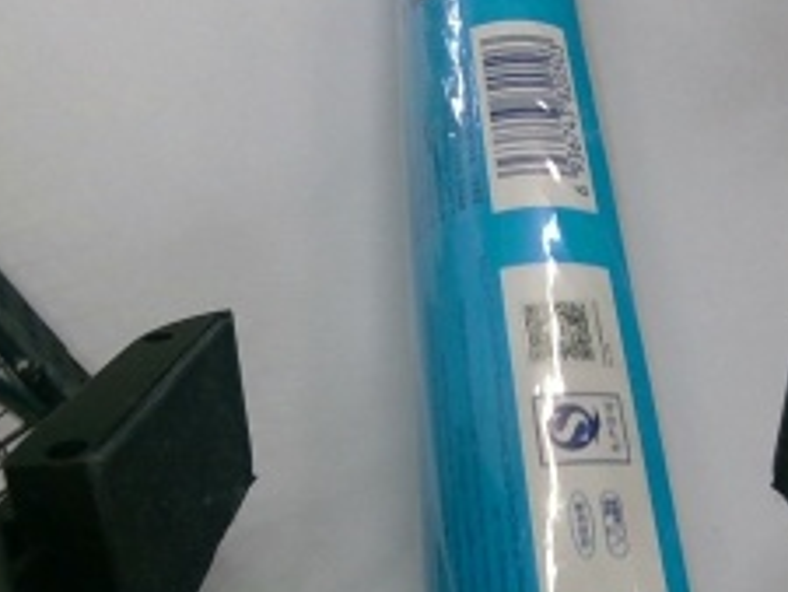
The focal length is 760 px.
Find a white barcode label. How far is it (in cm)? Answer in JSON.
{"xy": [520, 57], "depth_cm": 19.5}
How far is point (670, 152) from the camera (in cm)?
25.8
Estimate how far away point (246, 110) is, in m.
0.256
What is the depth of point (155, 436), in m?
0.079
